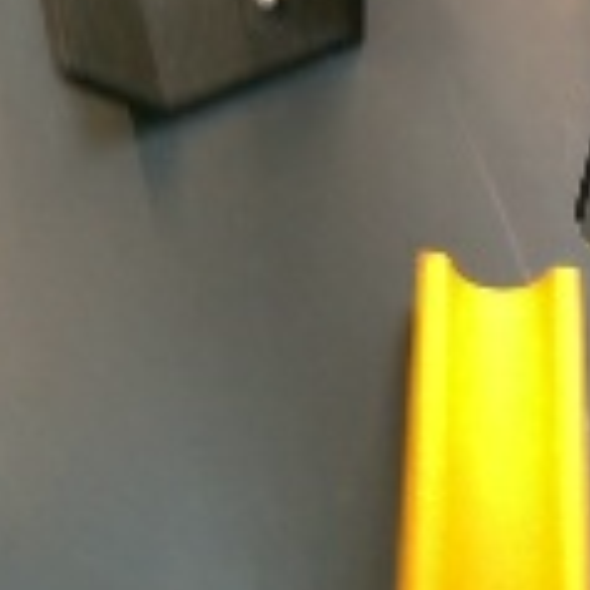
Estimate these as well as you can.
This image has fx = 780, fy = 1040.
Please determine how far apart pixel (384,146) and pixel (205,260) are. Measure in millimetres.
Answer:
69 millimetres.
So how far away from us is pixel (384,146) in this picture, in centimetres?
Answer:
27.6 centimetres.
